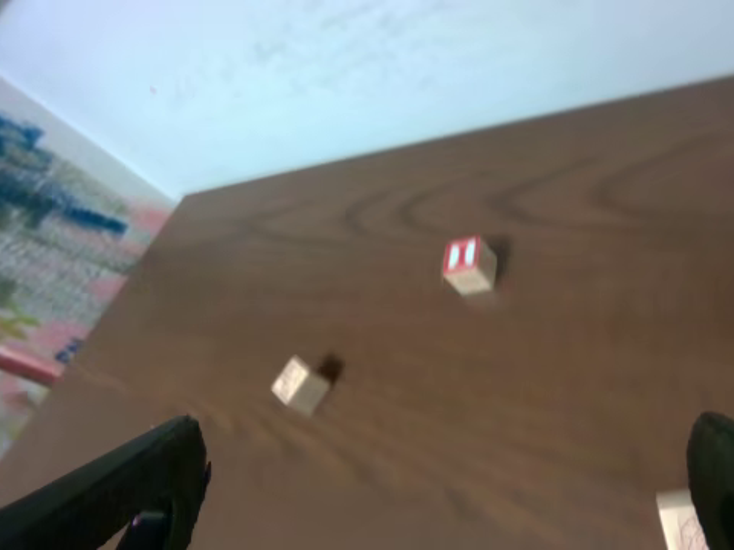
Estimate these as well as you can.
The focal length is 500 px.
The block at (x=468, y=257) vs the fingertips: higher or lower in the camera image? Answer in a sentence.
The block at (x=468, y=257) is higher in the camera image.
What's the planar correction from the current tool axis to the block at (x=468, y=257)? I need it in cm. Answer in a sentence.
To line the gripper up with the block at (x=468, y=257) in its own frame, it should move 2.0 centimetres to the right and 7.3 centimetres down.
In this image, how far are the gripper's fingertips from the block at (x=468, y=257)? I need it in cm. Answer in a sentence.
The block at (x=468, y=257) sits 28.2 centimetres from the gripper's fingertips.
